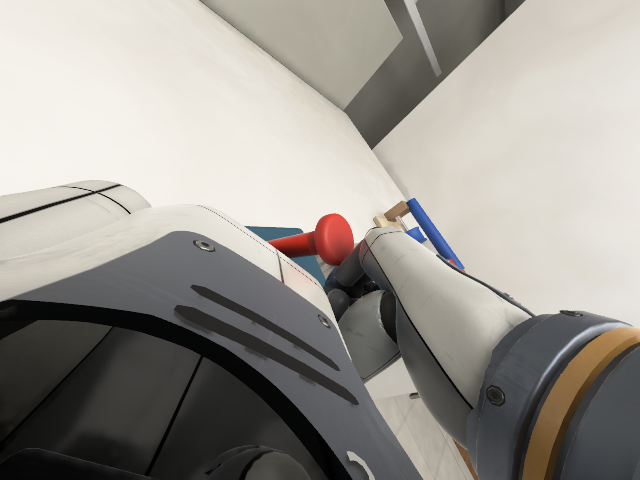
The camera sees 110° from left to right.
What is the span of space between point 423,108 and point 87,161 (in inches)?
52.96

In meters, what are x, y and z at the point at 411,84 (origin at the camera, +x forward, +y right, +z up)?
(1.947, 0.795, 1.350)

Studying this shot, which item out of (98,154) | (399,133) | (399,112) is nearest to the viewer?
(98,154)

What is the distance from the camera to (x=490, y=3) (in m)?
1.607

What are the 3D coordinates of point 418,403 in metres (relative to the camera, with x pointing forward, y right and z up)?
(1.763, 0.775, -1.286)

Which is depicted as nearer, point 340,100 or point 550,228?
point 550,228

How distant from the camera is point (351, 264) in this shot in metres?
0.150

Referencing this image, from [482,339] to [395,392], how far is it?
151.8 centimetres

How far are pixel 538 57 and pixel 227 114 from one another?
122.5 centimetres

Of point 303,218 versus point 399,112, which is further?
point 399,112

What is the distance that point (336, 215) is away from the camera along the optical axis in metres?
0.167

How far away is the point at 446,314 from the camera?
0.071 meters

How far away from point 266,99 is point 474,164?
0.939m

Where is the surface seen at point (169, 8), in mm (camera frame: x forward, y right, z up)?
(541, -363, 559)

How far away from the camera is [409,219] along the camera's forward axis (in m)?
0.983

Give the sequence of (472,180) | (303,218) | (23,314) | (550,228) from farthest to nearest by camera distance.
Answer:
(472,180)
(550,228)
(303,218)
(23,314)

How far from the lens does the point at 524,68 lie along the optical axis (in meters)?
0.910

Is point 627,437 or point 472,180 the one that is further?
point 472,180

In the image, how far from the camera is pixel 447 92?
42.71 inches

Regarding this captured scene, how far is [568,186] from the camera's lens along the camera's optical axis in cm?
83.8

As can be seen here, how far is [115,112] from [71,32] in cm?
14.7

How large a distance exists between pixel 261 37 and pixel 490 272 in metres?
1.352

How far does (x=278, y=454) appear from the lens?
3.9cm
